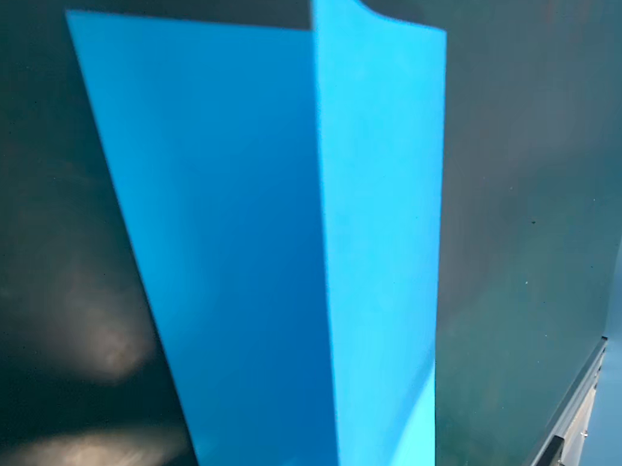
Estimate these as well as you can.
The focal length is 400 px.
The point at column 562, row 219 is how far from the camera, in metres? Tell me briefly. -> The point at column 562, row 219 has a depth from the camera of 0.262 m.
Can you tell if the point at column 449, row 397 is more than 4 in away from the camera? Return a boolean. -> True
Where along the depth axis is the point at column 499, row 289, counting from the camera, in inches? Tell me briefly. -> In camera coordinates, the point at column 499, row 289 has a depth of 8.0 in.
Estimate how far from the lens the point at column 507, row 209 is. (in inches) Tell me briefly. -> The depth of the point at column 507, row 209 is 7.4 in.
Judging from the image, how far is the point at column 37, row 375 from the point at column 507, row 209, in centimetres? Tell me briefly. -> Straight-line distance, the point at column 37, row 375 to the point at column 507, row 209: 18.7 cm.
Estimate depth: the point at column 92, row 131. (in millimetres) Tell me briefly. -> The camera sees the point at column 92, row 131 at a depth of 70 mm.
